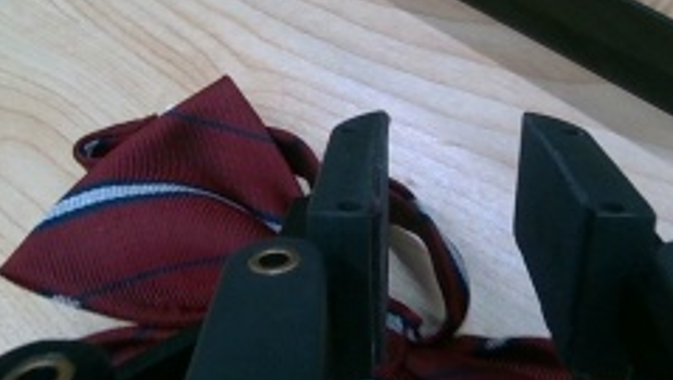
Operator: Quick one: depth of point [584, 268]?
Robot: Around 75 mm
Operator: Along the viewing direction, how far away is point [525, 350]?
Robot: Around 113 mm
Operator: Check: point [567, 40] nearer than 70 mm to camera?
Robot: Nope
